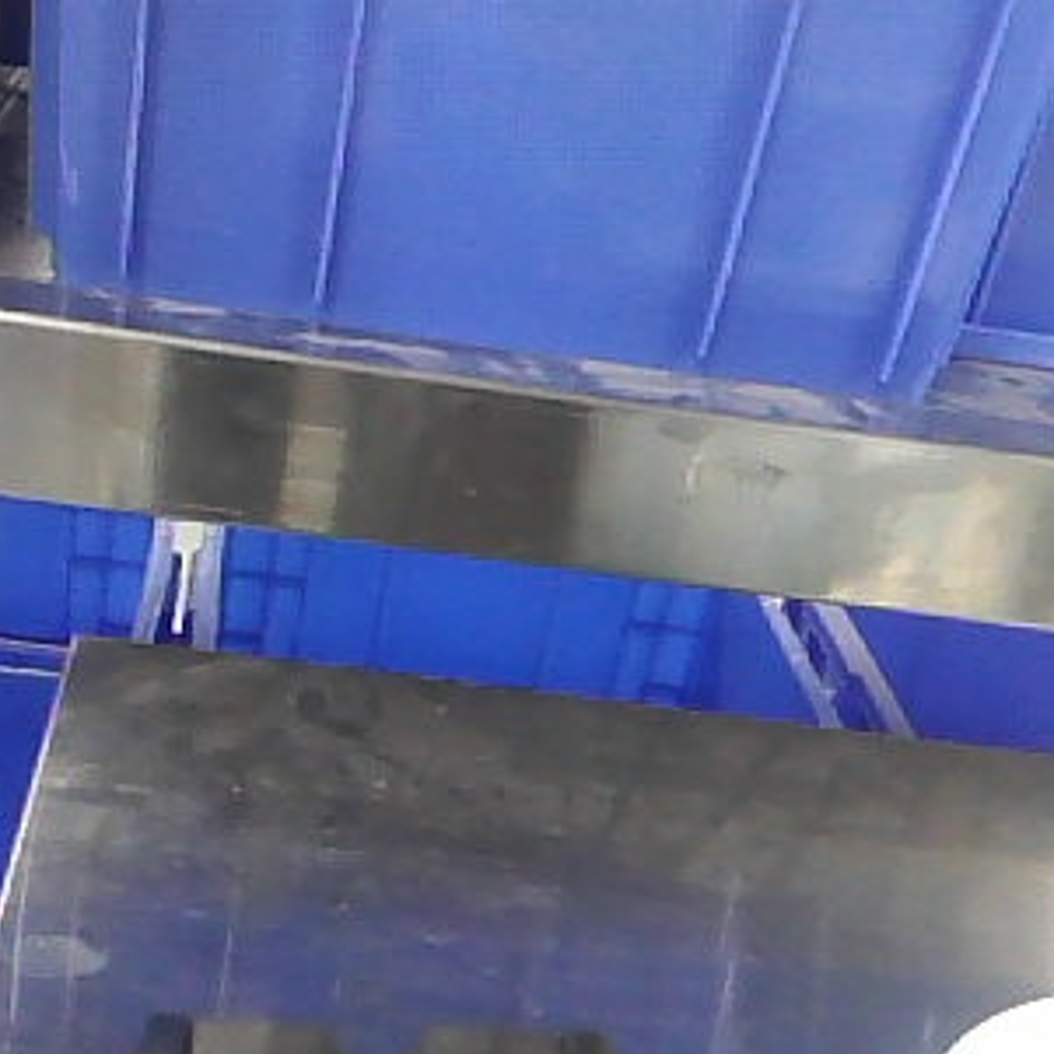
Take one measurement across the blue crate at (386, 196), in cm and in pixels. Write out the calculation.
Physical size ≈ 31.8 cm
Opposite edges: (40, 196), (1006, 196)
Size in the image = 1006 - 40 = 966 px
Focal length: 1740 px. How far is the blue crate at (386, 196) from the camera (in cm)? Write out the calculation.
Distance from the camera = focal length × physical size / size in the image = 1740 × 31.8 / 966 = 57.3 cm
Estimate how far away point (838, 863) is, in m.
0.525
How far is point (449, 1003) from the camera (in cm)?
44.3
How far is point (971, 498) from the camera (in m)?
0.558
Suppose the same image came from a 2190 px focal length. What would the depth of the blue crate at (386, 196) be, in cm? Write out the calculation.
Distance from the camera = focal length × physical size / size in the image = 2190 × 31.8 / 966 = 72.1 cm
